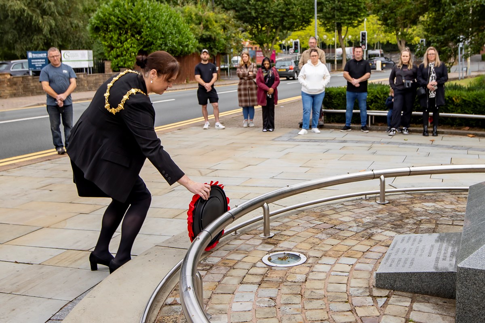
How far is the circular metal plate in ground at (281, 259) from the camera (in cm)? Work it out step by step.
Edges: (261, 259), (306, 259)
True size ≈ 34.8 cm
Size in pixels = 306 - 261 = 45 px
Focal length ≈ 550 px
Distance from the camera = focal length × true size / size in pixels = 550 × 34.8 / 45 = 425.3 cm
